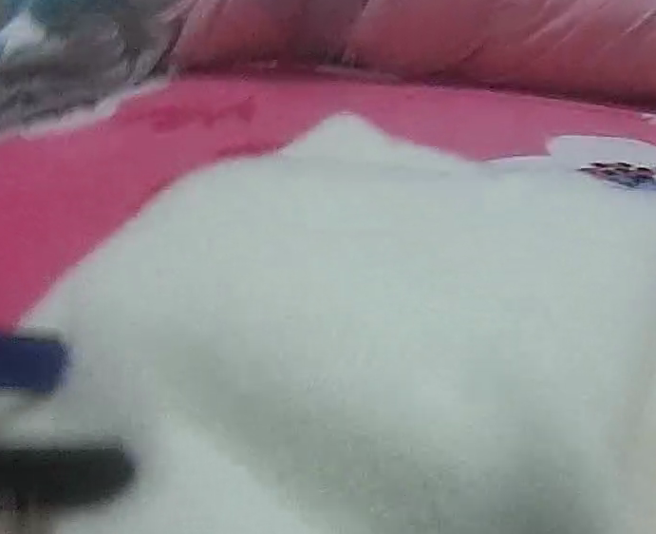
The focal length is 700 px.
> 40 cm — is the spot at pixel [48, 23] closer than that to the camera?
no
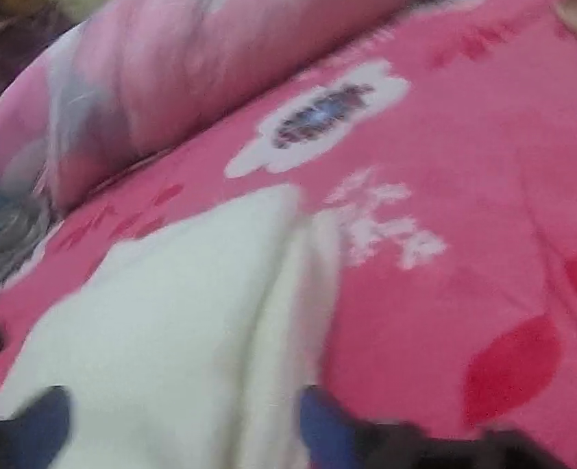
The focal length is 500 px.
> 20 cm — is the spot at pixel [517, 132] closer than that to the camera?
no
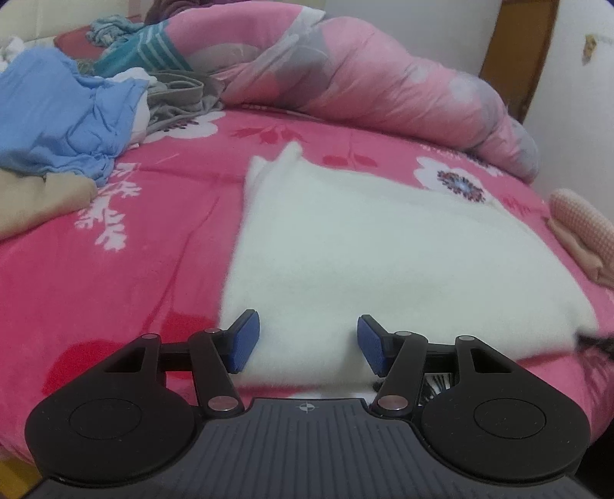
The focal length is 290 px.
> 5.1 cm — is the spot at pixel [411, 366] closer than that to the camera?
no
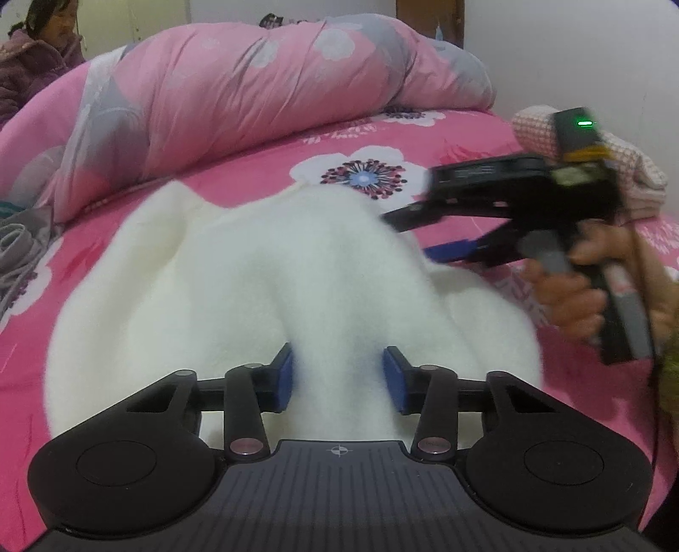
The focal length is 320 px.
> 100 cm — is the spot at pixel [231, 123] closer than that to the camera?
yes
